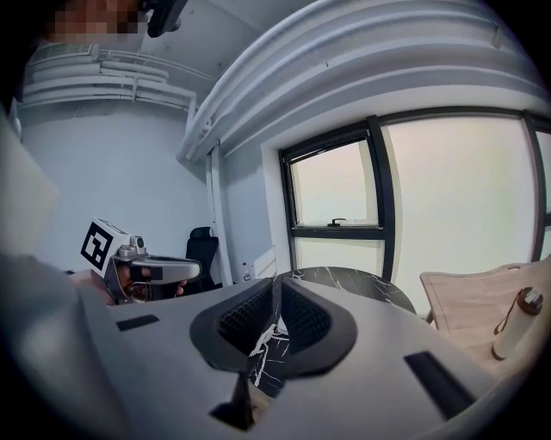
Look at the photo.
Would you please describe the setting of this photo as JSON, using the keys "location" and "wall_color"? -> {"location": "indoor room", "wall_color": "white"}
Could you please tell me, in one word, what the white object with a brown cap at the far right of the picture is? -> Bottle
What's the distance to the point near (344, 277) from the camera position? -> Its depth is about 68 cm.
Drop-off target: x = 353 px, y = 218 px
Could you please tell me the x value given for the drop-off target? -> The x value given for the drop-off target is 353 px.
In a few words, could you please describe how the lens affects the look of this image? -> Strong fisheye distortion with dark corners
